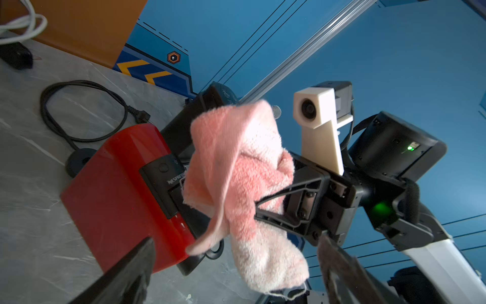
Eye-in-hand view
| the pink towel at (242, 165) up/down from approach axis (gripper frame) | up 1.1 in |
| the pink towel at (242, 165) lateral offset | right 0.1 in |
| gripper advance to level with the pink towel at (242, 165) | 1.3 in |
